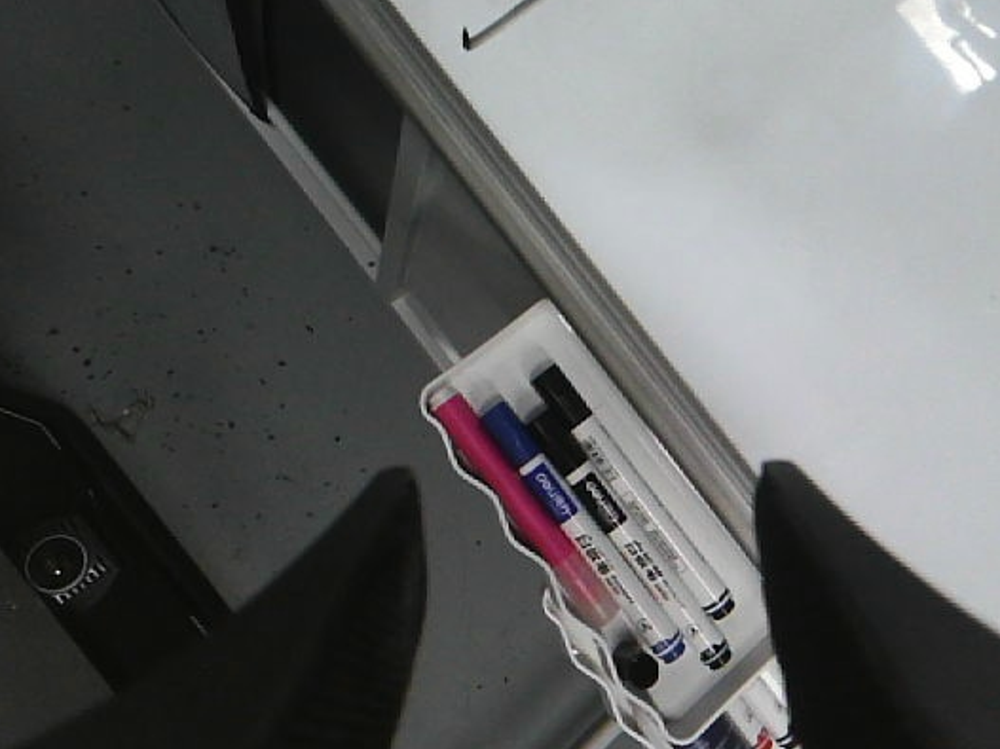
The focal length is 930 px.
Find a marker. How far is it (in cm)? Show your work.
Pixel: (653, 624)
Edge pixels: (489, 410), (677, 656)
Size in pixels = sqrt((677 - 489)^2 + (656 - 410)^2) = 310 px
Actual size ≈ 14.2 cm
Distance from the camera = focal length * actual size / size in pixels = 930 * 14.2 / 310 = 42.6 cm
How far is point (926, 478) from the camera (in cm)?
27.4
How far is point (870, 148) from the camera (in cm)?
25.6
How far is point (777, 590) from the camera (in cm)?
11.2
